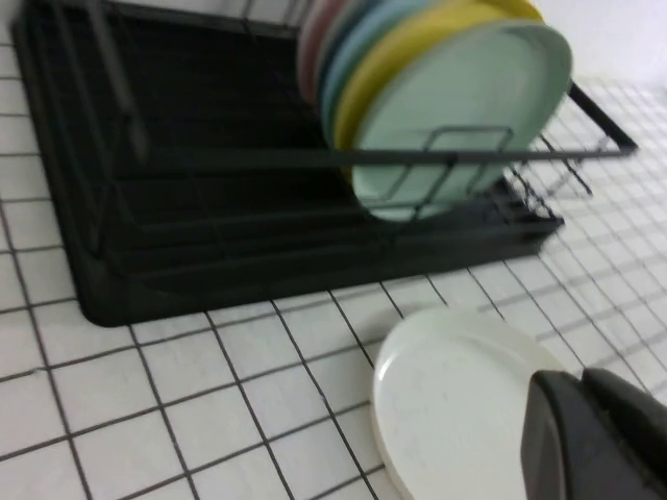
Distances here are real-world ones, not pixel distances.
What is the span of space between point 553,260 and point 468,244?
12.2cm

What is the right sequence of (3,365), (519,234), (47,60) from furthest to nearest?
(519,234), (47,60), (3,365)

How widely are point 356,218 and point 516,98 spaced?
6.03 inches

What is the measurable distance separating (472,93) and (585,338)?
0.24m

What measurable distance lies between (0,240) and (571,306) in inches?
18.04

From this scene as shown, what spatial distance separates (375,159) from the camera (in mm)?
365

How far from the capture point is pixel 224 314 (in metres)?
0.39

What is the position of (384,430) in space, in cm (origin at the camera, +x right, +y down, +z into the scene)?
(2.9, 10.6, 38.5)

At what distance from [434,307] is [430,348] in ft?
0.17

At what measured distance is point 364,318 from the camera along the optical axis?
1.466 ft

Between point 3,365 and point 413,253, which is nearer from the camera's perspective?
point 3,365

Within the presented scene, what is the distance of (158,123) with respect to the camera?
47.3cm

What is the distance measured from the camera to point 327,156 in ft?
1.11

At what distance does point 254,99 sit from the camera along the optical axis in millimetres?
552

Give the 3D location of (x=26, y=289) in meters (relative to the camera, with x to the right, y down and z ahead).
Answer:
(-0.164, 0.017, 0.338)

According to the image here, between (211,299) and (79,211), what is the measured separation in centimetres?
8.9

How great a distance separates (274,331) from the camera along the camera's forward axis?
40.2 cm

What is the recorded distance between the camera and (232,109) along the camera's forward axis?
528 mm

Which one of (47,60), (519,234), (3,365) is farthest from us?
(519,234)

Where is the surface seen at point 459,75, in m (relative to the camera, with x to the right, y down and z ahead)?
(0.087, -0.128, 0.450)

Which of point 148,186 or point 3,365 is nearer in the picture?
point 3,365

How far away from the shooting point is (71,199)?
1.192ft

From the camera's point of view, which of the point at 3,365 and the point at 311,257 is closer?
the point at 3,365
